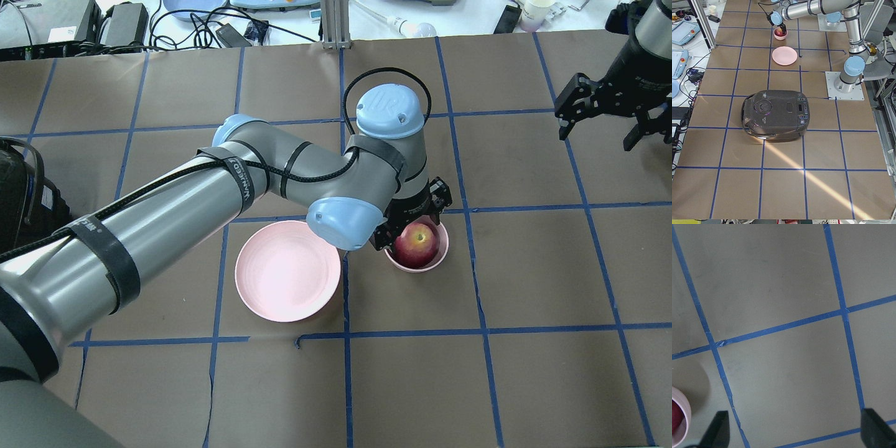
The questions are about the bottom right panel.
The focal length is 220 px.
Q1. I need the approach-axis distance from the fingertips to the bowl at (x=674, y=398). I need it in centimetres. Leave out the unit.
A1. 18.4

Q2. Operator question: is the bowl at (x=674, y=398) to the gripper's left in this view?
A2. yes

